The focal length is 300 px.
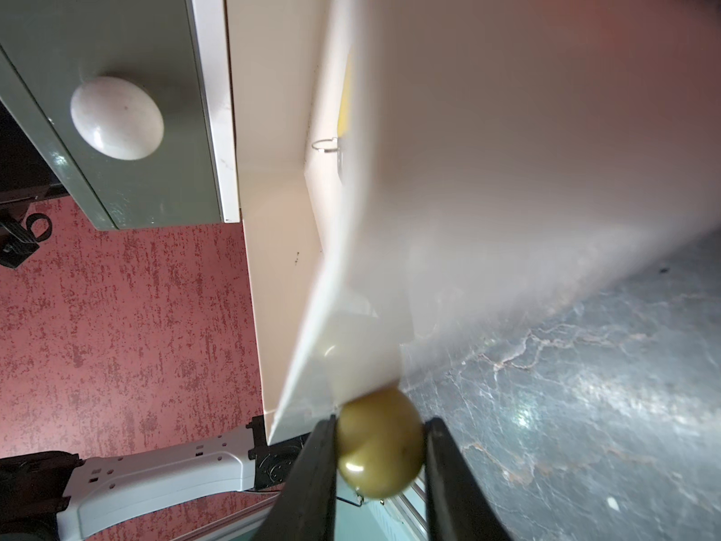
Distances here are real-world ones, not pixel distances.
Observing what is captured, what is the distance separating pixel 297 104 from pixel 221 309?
25.30 inches

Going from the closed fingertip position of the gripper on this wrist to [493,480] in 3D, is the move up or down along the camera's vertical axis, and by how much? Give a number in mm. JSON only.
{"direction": "down", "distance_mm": 87}

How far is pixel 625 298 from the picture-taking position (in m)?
0.119

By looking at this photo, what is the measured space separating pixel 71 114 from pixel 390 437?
0.173 metres

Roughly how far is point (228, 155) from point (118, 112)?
0.185 ft

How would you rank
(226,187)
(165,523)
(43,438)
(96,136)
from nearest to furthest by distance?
1. (96,136)
2. (226,187)
3. (43,438)
4. (165,523)

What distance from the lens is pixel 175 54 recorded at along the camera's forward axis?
4.87 inches

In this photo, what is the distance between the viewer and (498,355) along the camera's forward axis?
18.9cm

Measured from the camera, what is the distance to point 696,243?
0.097 metres

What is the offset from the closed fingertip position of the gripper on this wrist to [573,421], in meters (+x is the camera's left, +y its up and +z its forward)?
(-0.101, -0.022, 0.051)

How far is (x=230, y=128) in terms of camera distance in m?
0.159

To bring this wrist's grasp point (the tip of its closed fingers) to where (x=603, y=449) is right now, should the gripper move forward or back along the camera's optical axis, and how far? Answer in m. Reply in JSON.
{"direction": "forward", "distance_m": 0.040}

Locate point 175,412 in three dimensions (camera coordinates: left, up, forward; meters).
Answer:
(0.408, -0.295, 0.708)

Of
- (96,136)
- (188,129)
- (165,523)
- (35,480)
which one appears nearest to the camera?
(96,136)

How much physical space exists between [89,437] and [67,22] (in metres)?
0.808

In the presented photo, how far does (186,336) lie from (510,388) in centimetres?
73.0

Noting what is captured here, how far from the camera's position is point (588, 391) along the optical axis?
13.9 cm

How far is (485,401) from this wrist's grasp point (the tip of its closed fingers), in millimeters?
140

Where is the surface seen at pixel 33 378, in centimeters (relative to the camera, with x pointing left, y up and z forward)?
(62.7, -19.5, 62.6)

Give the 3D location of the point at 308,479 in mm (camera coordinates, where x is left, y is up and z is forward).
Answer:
(12, -45, 72)

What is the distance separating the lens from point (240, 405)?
755 millimetres

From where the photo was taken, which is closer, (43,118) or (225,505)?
(43,118)

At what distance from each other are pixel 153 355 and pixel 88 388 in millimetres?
120

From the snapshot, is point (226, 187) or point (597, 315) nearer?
point (597, 315)

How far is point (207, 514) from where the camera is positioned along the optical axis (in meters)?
0.720

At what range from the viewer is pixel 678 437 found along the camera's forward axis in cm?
10.9
